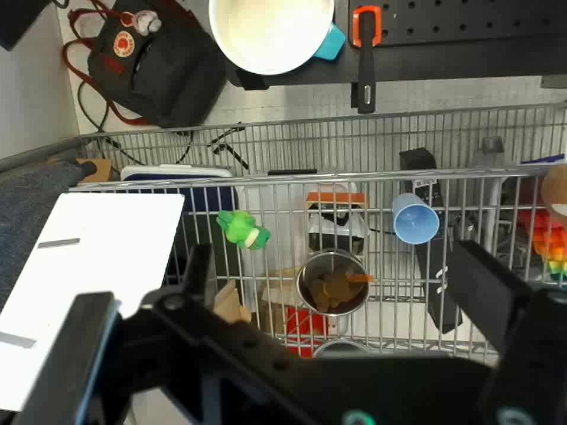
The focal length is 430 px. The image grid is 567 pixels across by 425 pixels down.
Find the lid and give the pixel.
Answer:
(342,347)

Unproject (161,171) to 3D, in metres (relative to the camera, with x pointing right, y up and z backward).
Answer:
(-0.308, 0.104, -1.076)

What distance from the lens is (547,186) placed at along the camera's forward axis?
52.5 cm

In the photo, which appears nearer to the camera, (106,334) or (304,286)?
(106,334)

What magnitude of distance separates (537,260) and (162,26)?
1096 millimetres

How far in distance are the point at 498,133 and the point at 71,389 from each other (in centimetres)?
125.6

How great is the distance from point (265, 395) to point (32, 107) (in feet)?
4.409

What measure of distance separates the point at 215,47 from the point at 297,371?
4.070 ft

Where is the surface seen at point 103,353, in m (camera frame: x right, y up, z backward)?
(-0.039, -0.030, -0.090)

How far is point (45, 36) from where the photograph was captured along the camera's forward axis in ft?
3.992

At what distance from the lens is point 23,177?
647mm

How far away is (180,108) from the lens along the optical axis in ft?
3.965

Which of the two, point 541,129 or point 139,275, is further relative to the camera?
point 541,129

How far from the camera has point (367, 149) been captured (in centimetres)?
124.1

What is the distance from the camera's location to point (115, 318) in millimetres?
102

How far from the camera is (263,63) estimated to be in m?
0.459

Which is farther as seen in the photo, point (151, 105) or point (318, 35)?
point (151, 105)

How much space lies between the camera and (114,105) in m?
1.330
